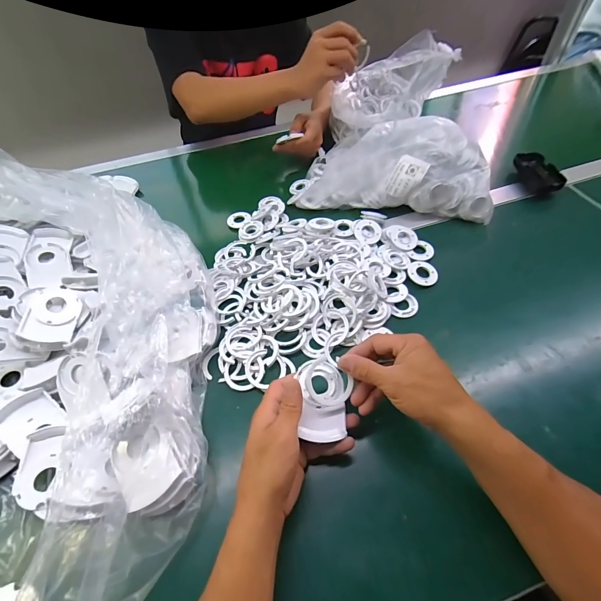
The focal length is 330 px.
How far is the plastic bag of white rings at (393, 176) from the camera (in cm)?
58.7
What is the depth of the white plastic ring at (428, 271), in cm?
50.2
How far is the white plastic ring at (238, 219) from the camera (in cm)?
62.3
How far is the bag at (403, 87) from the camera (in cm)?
66.6
